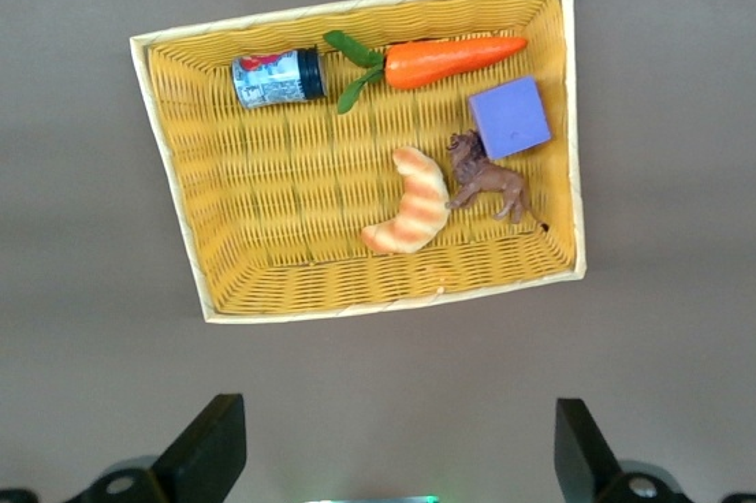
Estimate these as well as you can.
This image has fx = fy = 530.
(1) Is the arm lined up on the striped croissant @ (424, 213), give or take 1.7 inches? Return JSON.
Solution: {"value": true}
